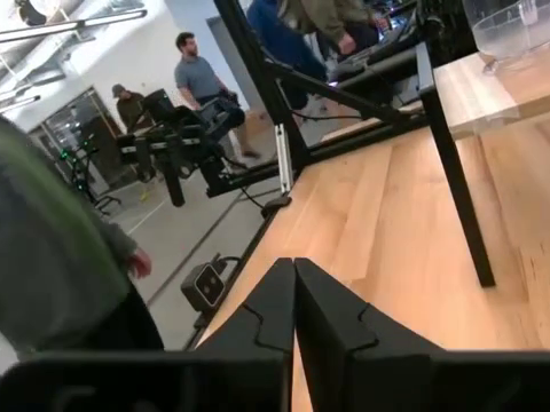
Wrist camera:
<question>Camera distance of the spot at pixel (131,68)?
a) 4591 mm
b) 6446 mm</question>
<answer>a</answer>
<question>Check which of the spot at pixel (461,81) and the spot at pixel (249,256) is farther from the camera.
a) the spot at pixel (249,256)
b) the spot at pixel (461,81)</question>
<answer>a</answer>
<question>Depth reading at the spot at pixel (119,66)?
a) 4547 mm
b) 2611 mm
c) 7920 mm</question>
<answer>a</answer>
